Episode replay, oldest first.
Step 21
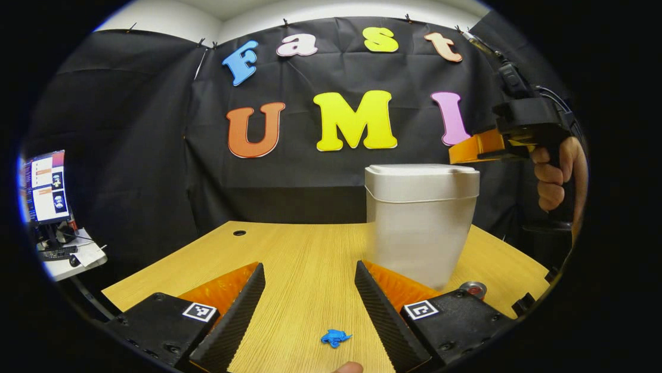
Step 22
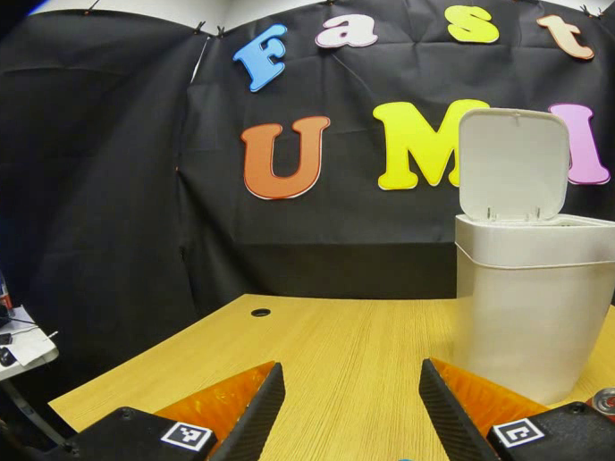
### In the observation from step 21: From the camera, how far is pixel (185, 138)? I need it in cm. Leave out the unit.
70.6

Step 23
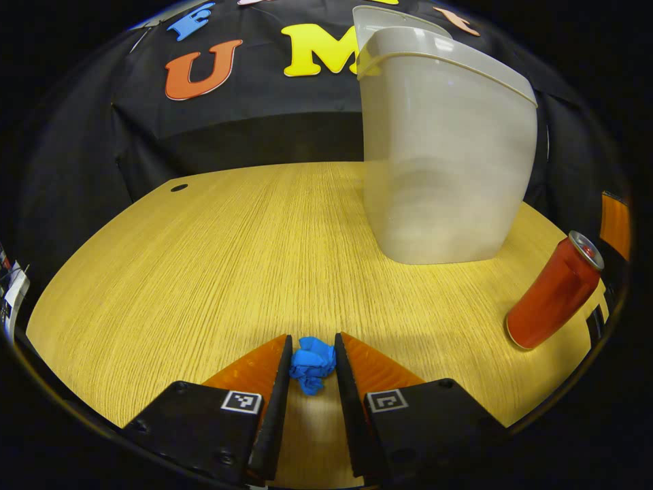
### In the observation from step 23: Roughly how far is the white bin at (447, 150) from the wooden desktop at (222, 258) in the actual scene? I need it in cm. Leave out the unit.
25.1

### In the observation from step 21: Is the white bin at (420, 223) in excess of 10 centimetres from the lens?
yes

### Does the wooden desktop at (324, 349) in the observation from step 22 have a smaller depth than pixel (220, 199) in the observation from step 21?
yes

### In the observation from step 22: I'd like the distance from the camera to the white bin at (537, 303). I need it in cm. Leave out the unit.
19.0

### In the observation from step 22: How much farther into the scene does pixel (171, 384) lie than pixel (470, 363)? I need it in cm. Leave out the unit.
12.2

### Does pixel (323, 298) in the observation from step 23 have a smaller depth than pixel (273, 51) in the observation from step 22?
yes

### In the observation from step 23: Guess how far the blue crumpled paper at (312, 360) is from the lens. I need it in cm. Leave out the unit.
11.4

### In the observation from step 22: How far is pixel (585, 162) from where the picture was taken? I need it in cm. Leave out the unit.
47.2

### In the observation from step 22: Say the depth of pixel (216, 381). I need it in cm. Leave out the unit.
37.4

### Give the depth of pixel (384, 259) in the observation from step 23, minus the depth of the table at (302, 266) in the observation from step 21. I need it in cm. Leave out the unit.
-19.6

